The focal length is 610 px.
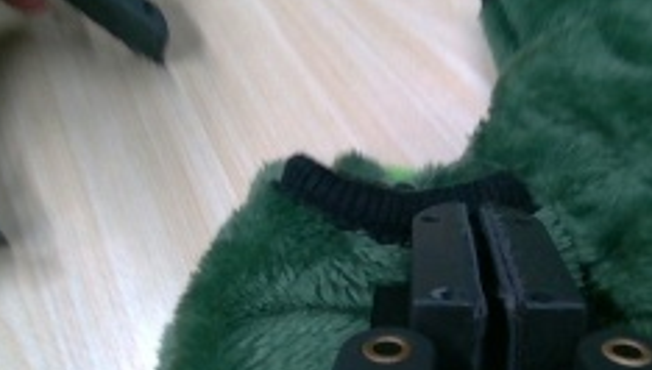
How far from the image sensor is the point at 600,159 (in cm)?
10.6

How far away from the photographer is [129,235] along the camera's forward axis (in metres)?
0.191

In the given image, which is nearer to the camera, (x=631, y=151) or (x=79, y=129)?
(x=631, y=151)

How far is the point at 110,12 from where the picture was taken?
8.58 inches

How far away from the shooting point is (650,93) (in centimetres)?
10.8

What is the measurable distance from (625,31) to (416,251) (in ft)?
0.267

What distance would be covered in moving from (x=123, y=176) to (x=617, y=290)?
158 mm

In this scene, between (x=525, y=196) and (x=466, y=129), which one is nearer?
(x=525, y=196)

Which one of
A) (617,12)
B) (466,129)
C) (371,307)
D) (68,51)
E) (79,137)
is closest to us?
(371,307)

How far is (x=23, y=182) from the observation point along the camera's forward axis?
0.218 metres

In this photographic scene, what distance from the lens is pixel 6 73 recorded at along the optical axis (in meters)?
0.256

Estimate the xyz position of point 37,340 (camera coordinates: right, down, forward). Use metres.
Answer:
(-0.079, 0.044, 0.179)

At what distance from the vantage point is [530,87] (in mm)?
121

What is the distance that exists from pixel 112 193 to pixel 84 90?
5.3 cm

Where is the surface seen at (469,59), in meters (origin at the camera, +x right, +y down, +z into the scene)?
(0.047, -0.041, 0.193)

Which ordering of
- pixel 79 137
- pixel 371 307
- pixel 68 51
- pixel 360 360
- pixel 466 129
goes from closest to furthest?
pixel 360 360, pixel 371 307, pixel 466 129, pixel 79 137, pixel 68 51

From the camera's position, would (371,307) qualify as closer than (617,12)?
Yes

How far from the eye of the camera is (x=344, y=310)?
9.5 centimetres

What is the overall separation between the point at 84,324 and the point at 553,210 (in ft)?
0.450

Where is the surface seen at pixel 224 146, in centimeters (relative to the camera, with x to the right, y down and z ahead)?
(-3.2, -1.2, 20.1)

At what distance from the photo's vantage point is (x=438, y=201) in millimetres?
98

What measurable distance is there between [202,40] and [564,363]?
196 millimetres

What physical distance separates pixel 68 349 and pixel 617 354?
152 millimetres
